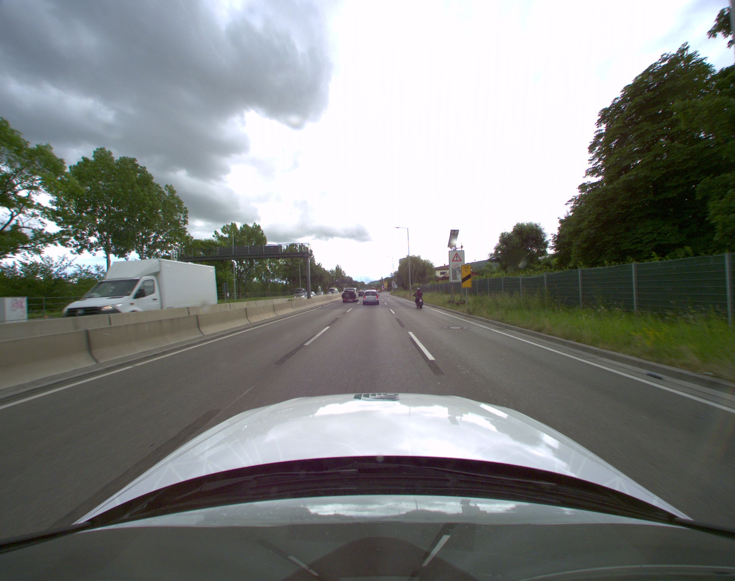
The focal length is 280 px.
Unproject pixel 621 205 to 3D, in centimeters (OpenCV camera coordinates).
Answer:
(1295, -426, 1430)

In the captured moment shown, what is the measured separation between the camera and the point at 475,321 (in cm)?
1280

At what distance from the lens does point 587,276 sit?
11680 mm

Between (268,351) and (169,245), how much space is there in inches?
1639

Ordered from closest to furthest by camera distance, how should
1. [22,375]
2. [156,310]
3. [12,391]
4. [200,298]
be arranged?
[12,391], [22,375], [156,310], [200,298]

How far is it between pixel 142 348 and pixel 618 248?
21.2m

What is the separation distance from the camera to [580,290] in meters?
12.1

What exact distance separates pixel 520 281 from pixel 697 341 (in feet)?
39.9

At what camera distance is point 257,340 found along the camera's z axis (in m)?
8.68

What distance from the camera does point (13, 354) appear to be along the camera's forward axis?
4590 mm

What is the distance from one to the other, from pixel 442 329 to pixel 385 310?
10140 mm

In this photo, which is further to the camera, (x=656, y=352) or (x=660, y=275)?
(x=660, y=275)

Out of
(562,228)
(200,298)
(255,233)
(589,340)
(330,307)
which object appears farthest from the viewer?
(255,233)

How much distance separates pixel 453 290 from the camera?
32259mm

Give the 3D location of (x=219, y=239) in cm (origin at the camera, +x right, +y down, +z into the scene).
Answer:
(-3311, -1061, 5932)

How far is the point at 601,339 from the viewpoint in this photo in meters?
6.77

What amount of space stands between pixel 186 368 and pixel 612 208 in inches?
772

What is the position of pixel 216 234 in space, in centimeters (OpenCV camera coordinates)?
(-3396, -1177, 5987)

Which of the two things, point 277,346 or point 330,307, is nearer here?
point 277,346

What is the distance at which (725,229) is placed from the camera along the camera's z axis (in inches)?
349

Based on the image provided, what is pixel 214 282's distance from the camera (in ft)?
54.2

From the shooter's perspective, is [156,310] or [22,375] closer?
[22,375]

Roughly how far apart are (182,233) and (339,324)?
37033mm
